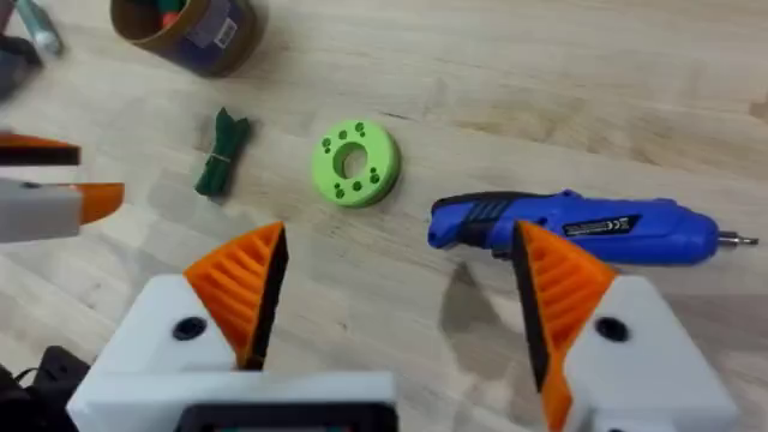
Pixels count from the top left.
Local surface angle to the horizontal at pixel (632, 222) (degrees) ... 11 deg
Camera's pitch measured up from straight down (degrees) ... 25 deg
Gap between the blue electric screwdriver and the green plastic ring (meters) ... 0.057 metres
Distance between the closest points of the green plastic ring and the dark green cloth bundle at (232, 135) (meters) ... 0.108 metres
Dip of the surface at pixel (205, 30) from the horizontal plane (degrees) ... 88 deg
